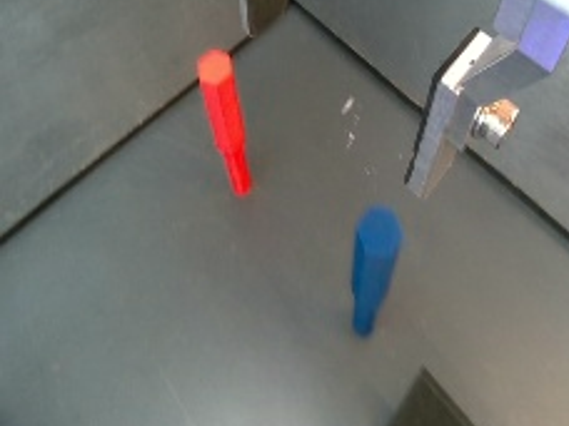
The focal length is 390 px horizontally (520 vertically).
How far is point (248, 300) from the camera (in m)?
0.28
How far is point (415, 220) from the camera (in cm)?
30.5
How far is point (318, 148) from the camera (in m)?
0.34
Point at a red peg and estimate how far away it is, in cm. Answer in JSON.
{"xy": [218, 88], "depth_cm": 23.9}
